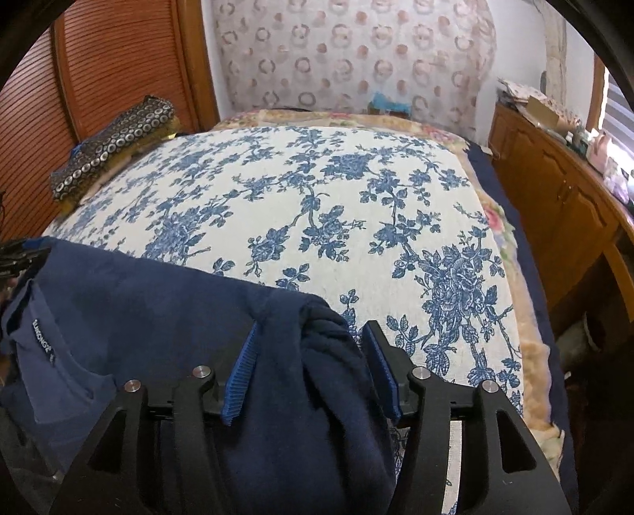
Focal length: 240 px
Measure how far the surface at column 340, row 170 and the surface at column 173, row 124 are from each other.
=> about 15.7 inches
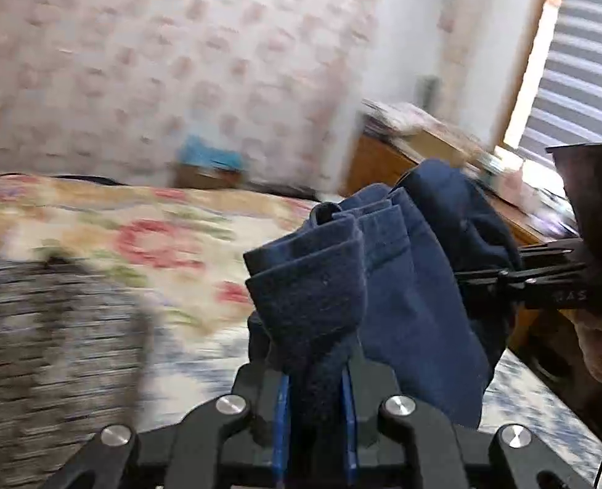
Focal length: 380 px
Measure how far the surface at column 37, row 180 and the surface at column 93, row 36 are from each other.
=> about 34.1 inches
